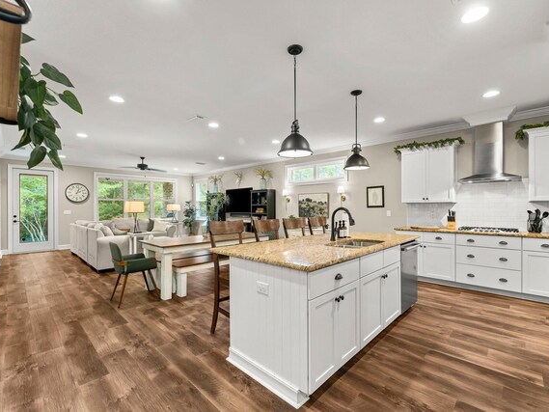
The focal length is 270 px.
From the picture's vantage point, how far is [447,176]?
4.49 meters

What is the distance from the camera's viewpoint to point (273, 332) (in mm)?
1945

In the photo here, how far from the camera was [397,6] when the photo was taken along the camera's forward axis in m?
1.95

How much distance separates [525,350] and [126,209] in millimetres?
6510

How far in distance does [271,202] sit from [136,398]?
6052mm

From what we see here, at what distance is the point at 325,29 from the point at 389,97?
1714 mm

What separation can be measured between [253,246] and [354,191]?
400 centimetres

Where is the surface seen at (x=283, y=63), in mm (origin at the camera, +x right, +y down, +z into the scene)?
(87, -1406, 2694)

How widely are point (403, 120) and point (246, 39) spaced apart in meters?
3.10

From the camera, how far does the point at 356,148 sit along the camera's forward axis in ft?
12.2

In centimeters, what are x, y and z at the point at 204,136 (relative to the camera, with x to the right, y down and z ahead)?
(-137, -136, 538)

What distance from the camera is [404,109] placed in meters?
3.92

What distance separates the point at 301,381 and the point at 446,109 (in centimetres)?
404

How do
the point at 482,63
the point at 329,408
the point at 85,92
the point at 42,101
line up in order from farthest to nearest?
the point at 85,92
the point at 482,63
the point at 329,408
the point at 42,101

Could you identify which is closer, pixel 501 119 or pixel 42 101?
pixel 42 101

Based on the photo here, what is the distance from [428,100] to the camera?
3.62 metres

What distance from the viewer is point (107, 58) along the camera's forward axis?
2.62 metres

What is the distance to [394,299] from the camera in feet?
9.33

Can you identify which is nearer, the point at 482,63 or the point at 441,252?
the point at 482,63

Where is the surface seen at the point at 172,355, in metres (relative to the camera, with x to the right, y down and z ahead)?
(-0.89, 1.30, 2.40)

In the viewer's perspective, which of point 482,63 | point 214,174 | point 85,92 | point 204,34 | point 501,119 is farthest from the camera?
point 214,174

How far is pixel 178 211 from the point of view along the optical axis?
1097cm

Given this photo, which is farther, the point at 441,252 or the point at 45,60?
the point at 441,252
